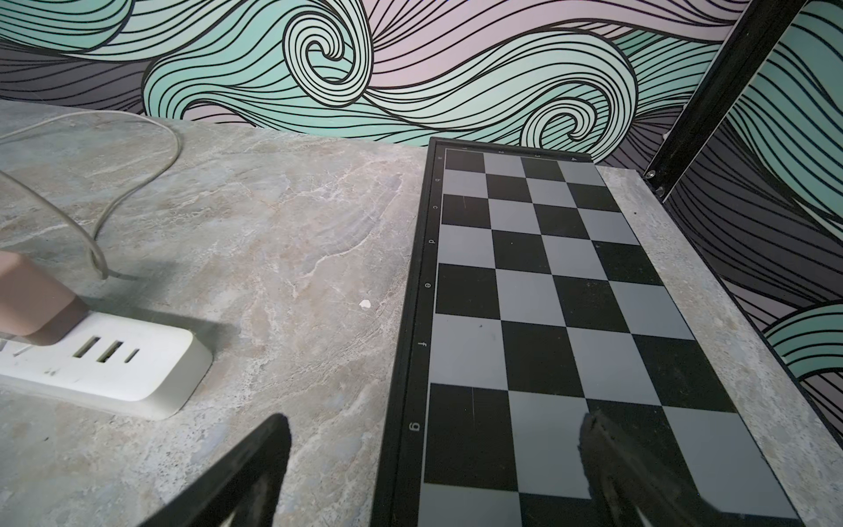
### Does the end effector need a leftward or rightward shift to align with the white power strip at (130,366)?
I'm going with left.

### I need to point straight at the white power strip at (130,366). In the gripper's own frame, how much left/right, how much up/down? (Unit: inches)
Move the gripper 6.4 in to the left and 1.2 in down.

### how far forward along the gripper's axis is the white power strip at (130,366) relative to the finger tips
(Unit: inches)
About 2.1 in, forward only.

